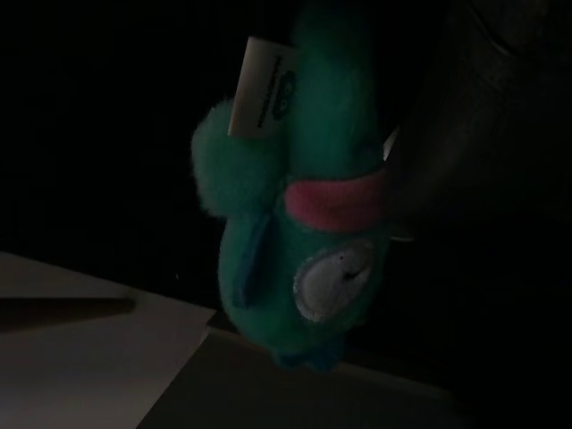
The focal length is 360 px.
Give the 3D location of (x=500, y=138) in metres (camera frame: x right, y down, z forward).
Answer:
(0.050, -0.019, 0.081)

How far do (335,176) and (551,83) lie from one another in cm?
5.1

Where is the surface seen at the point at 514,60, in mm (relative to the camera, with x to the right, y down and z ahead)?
(47, -33, 73)

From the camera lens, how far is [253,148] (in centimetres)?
9.3

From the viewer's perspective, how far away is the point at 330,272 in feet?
0.350

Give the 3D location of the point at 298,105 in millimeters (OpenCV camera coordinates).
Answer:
(3, -29, 91)

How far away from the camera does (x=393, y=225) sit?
0.109 metres

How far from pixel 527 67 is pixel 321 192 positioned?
2.07 inches

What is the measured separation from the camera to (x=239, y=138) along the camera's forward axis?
92 millimetres

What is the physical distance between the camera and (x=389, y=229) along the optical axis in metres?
0.108

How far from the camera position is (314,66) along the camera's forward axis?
0.086 metres

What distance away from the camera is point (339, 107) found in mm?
87

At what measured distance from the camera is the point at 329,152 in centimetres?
9.2

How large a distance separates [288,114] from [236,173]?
0.81 inches

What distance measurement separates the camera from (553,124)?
0.078 meters

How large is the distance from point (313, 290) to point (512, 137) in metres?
0.066

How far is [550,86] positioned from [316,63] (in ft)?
0.167
